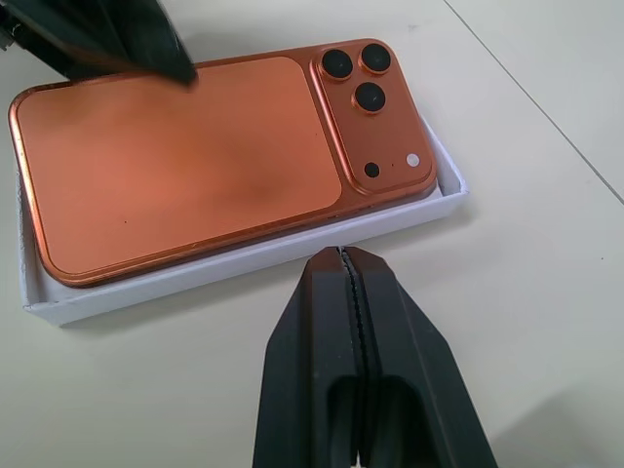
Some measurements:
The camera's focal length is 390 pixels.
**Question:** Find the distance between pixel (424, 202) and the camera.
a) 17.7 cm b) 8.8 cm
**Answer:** a

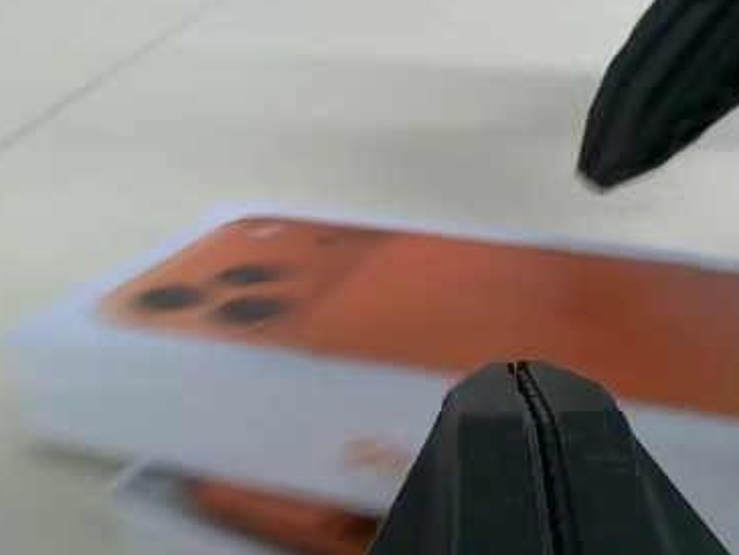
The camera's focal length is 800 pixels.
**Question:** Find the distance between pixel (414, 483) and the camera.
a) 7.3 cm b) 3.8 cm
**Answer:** a

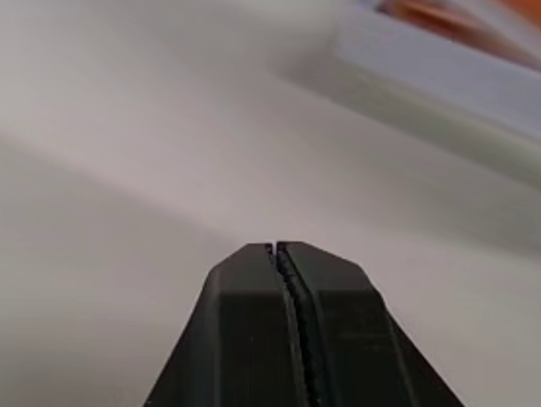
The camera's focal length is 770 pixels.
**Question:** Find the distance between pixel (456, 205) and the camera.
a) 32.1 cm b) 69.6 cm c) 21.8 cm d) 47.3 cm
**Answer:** c

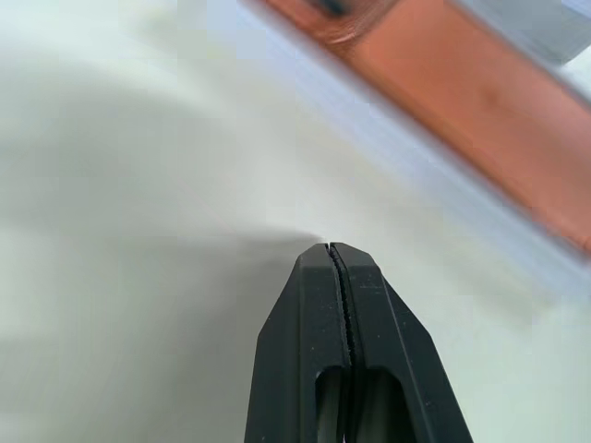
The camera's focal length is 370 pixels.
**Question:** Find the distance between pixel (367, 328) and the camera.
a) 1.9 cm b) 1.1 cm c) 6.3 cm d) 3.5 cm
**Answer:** c

